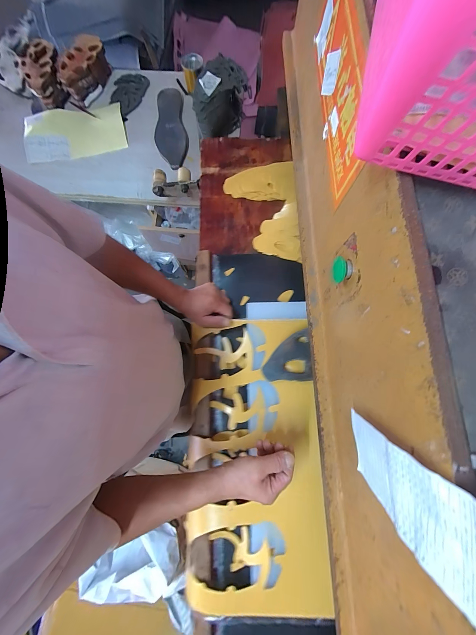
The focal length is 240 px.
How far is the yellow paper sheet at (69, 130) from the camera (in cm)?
91.0
